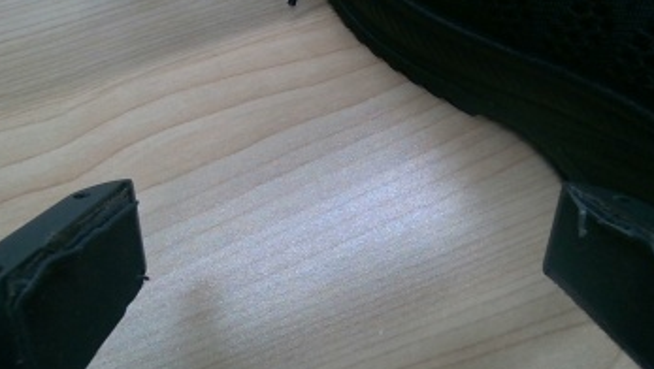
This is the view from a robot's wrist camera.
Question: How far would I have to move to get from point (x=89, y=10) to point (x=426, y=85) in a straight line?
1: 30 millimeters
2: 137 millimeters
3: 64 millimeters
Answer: 2: 137 millimeters

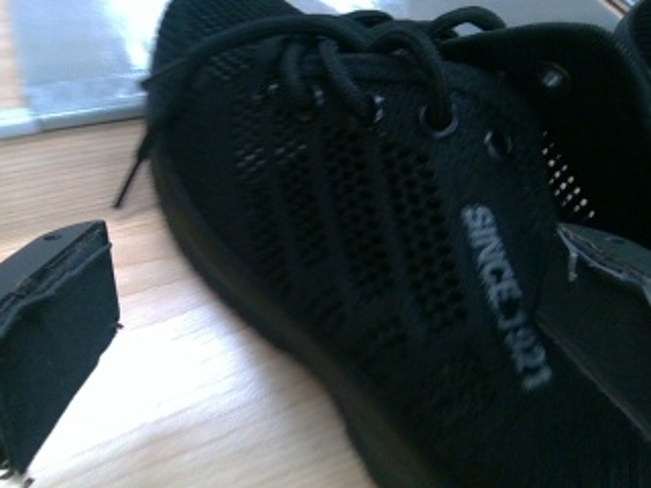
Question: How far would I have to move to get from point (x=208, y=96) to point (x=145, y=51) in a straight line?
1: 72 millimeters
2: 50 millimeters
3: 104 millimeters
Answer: 3: 104 millimeters

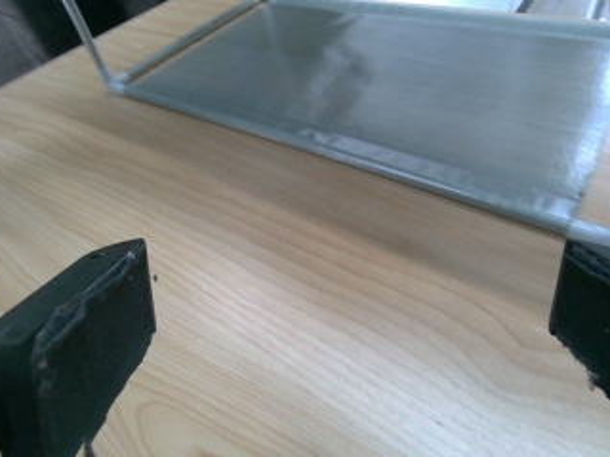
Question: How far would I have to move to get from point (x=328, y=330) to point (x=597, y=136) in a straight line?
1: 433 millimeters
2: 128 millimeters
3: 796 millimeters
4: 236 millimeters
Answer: 4: 236 millimeters

